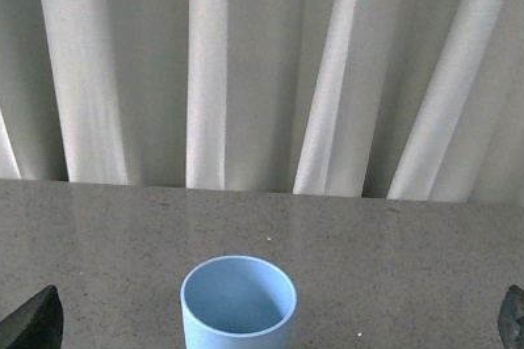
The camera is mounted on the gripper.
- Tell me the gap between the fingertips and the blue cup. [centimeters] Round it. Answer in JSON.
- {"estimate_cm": 23}
